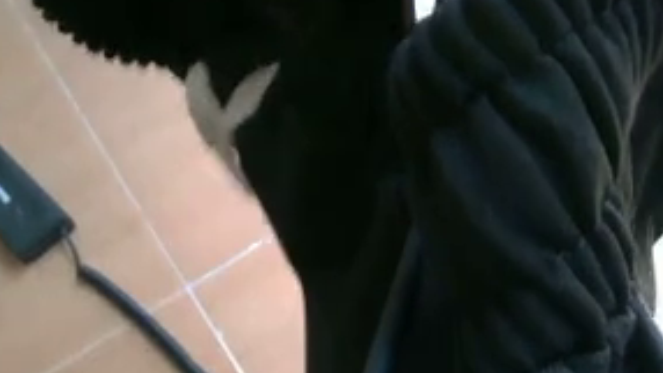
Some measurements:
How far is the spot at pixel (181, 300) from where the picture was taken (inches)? About 48.6 inches
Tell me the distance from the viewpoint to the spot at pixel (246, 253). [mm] About 1260 millimeters
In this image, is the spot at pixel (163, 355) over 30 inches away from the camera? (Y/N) Y
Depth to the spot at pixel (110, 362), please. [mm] About 1201 millimeters
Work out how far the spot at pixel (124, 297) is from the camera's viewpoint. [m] About 1.241 meters
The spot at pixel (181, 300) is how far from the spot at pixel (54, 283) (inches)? About 8.3 inches
